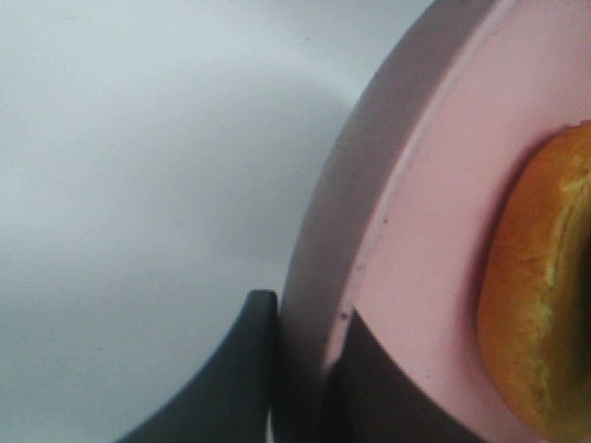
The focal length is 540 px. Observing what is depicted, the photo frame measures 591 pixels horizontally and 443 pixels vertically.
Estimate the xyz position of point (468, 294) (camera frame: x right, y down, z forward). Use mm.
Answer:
(51, 21, 164)

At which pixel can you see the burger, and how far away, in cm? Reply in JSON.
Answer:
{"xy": [552, 308], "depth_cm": 15.0}

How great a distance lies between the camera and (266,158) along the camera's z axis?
0.268 meters

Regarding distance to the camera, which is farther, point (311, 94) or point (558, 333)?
point (311, 94)

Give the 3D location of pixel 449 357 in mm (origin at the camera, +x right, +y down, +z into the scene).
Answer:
(44, 39, 160)

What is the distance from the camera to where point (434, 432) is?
0.071 metres

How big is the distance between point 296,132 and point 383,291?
6.04 inches

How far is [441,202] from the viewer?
14.5 cm

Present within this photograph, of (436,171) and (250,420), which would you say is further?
(436,171)

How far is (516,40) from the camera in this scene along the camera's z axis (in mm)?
135

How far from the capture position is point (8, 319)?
0.208m

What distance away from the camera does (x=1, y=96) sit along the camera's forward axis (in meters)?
0.188

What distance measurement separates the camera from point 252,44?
25.2 centimetres

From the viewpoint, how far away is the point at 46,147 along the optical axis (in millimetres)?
201

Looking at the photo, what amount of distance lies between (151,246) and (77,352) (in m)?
0.052

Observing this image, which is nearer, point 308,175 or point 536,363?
point 536,363

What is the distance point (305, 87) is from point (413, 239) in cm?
15.3

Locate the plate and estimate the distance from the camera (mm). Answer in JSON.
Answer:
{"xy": [437, 220], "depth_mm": 146}

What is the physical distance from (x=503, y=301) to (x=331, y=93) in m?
0.161
